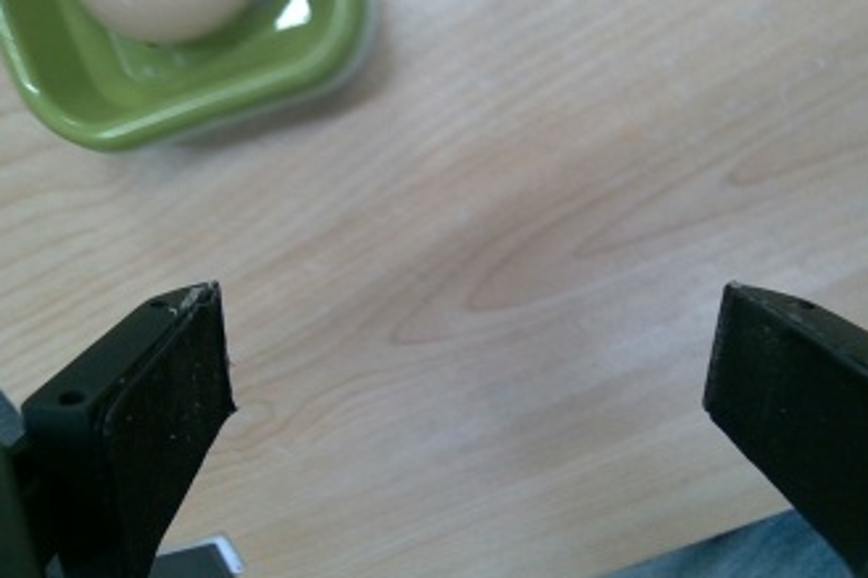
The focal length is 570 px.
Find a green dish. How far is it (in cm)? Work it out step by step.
Pixel: (120, 93)
Edges: (9, 68), (352, 68)
Size in the image = 352 − 9 = 343 px
Real size ≈ 8.6 cm
Distance from the camera = focal length × real size / size in the image = 570 × 8.6 / 343 = 14.3 cm
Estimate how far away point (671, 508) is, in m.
0.214
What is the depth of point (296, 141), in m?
0.180
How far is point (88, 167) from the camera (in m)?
0.187
